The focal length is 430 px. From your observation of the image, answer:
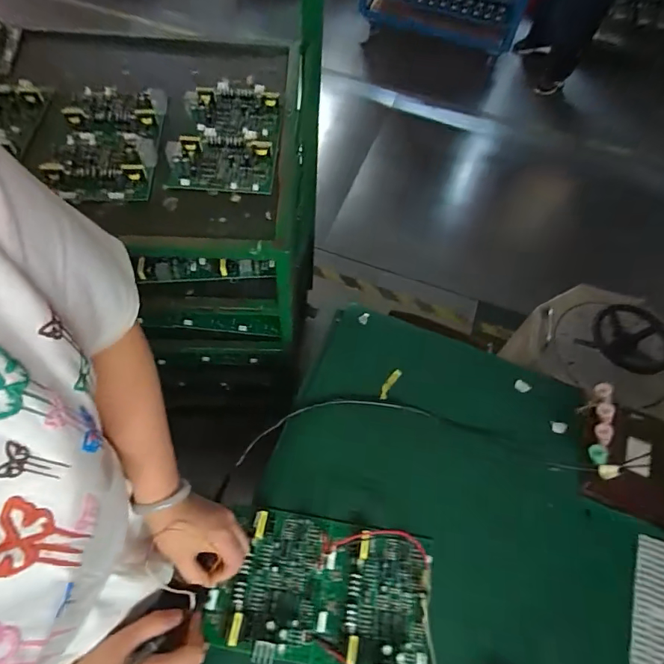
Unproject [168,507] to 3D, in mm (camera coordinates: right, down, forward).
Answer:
(-175, 188, 463)

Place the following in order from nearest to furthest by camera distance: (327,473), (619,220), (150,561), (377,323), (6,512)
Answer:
(6,512) → (150,561) → (327,473) → (377,323) → (619,220)

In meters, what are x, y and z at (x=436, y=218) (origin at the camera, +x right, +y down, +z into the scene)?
(0.523, -0.568, 2.161)

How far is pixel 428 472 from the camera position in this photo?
59.7 cm

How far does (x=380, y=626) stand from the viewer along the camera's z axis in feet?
1.622

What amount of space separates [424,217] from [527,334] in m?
1.337

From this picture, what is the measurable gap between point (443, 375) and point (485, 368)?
70 mm

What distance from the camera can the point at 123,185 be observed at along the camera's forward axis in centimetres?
62.2

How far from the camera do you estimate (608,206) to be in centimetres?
192.6

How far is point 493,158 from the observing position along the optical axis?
7.034ft

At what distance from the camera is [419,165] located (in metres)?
2.092

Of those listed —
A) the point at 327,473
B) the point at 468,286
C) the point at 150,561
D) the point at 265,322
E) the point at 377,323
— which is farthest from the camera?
the point at 468,286

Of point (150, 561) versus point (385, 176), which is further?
point (385, 176)

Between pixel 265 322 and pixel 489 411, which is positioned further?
pixel 265 322

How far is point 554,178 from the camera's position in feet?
6.458

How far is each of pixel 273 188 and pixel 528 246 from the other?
1.791 m

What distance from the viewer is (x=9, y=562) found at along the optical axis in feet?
0.761

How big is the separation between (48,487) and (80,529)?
4.3cm

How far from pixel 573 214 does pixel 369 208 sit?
0.947 meters

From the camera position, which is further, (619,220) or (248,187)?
(619,220)

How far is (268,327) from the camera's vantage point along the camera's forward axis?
80.4 centimetres

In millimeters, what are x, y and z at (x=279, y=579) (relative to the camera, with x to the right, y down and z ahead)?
(-63, 298, 519)

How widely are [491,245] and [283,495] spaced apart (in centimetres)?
189.7
